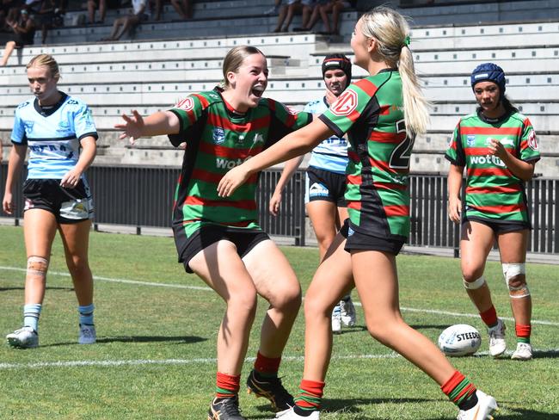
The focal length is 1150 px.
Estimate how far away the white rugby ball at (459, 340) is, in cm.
808.6
